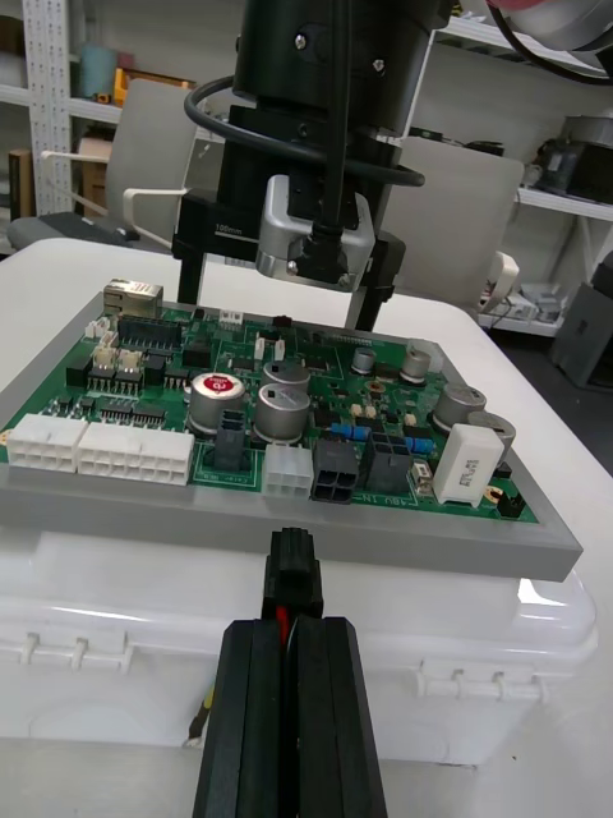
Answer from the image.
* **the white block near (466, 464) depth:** 0.154 m.
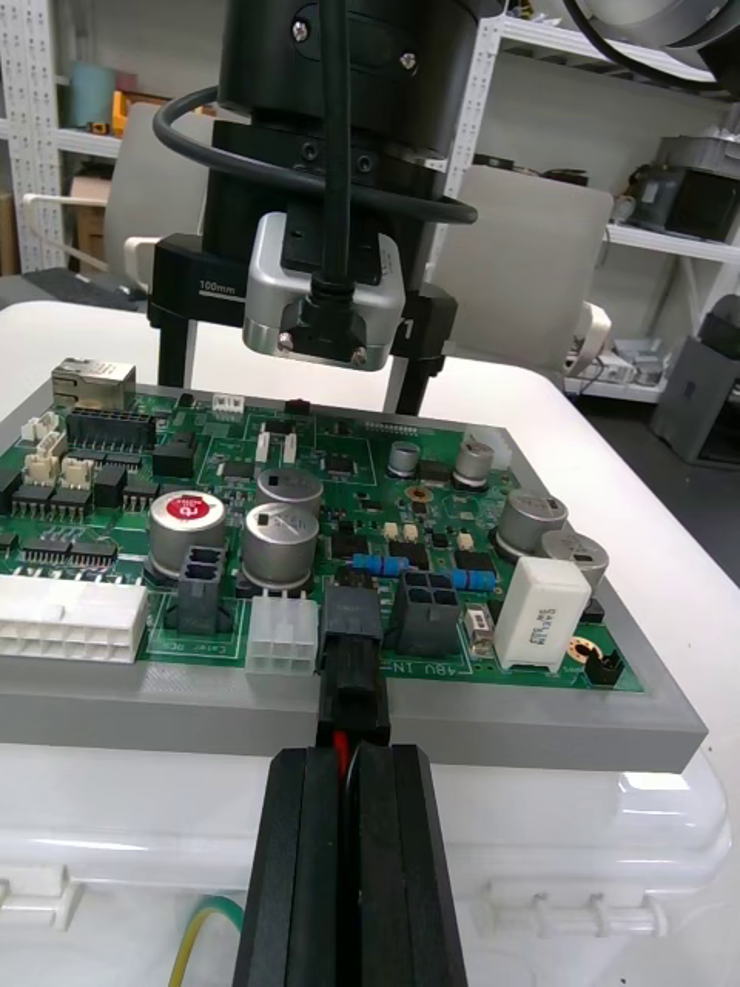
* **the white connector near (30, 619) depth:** 0.116 m.
